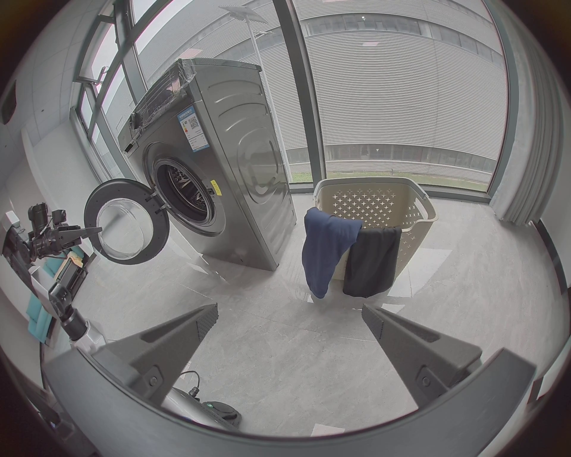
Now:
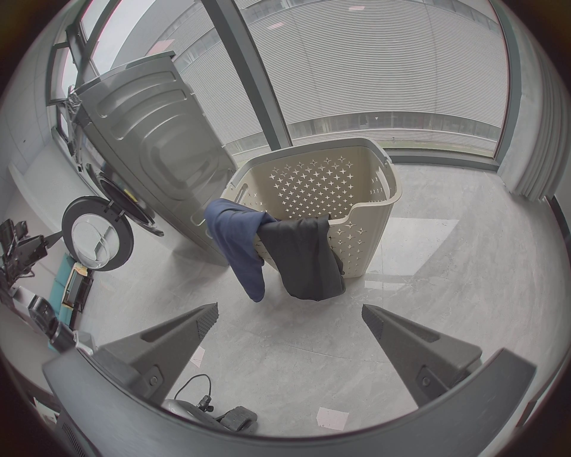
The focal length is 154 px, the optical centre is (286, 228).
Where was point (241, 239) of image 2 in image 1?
[347, 238]
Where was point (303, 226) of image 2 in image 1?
[386, 231]
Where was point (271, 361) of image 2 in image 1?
[329, 353]
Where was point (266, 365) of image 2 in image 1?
[324, 358]
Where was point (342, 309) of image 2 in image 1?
[384, 304]
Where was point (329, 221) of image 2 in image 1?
[402, 229]
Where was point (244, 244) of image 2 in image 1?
[347, 242]
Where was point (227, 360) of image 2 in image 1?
[281, 359]
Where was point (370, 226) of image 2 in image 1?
[419, 235]
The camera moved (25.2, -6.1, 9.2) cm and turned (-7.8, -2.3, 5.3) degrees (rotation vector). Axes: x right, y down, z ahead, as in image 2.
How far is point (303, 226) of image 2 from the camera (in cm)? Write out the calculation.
Match in image 1: (386, 231)
Lens distortion: too large to triangulate
Depth ≈ 26.3 cm
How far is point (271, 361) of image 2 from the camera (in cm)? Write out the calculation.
Match in image 1: (329, 353)
Lens distortion: too large to triangulate
Depth ≈ 39.1 cm
